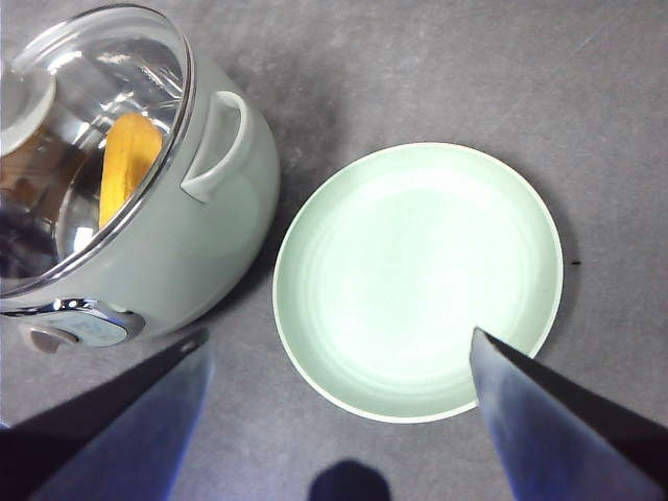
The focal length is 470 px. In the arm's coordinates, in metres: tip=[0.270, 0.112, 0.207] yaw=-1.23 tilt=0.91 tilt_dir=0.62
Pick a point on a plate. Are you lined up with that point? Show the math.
Plate: at (425, 242)
Going straight down, the gripper lands at: (442, 431)
Error right in the picture: about 0.002 m
Error up in the picture: about 0.129 m
Picture right, in the arm's axes = (cos(yaw), sin(yaw)) = (cos(-1.23), sin(-1.23)) = (0.334, -0.942)
Picture up, in the arm's axes = (-sin(yaw), cos(yaw)) = (0.942, 0.334)
Move = error right * picture right + error up * picture up = 0.002 * (0.334, -0.942) + 0.129 * (0.942, 0.334) = (0.122, 0.041) m
New position = tip + move = (0.270, 0.112) + (0.122, 0.041) = (0.392, 0.153) m
Distance to move = sqrt(0.122^2 + 0.041^2) = 0.129 m
Lined up (within 0.02 m)? 0.129 >= 0.02, so no
